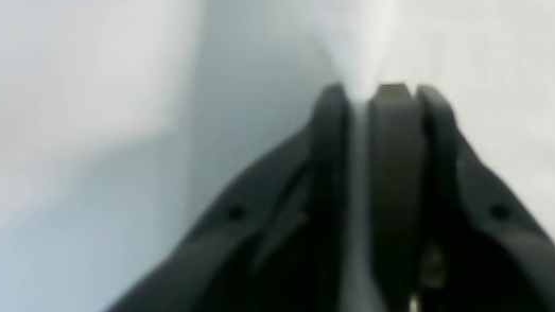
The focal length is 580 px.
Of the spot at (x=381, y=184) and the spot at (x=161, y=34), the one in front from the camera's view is the spot at (x=381, y=184).
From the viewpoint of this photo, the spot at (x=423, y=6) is 13.3 centimetres away.
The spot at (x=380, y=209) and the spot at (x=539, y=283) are 3.1 centimetres apart.
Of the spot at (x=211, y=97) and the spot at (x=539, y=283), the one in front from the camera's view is the spot at (x=539, y=283).
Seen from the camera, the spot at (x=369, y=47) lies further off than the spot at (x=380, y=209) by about 2.2 centimetres.
